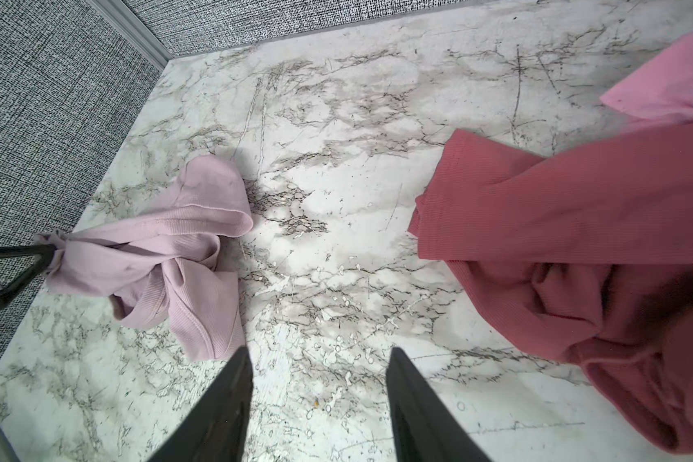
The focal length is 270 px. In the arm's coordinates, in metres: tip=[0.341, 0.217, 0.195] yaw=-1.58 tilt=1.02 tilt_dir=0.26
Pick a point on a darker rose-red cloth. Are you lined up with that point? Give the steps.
Darker rose-red cloth: pixel (576, 209)
Where the gripper would land if lowered vertically: (400, 364)
Offset right in the image ≈ 0.142 m
Offset up in the image ≈ 0.088 m
Image right, in the arm's axes = (cos(yaw), sin(yaw)) = (cos(-1.58), sin(-1.58)) = (-0.009, -1.000)
Image up, in the arm's axes = (-sin(yaw), cos(yaw)) = (1.000, -0.009)
Move = offset right × image right + offset up × image up = 0.142 × (-0.009, -1.000) + 0.088 × (1.000, -0.009) = (0.087, -0.143) m
New position = tip + move = (0.341, 0.217) + (0.087, -0.143) = (0.428, 0.074) m
Distance to move = √(0.087² + (-0.143)²) = 0.167 m
Lined up (within 0.02 m)? 0.167 ≥ 0.02, so no
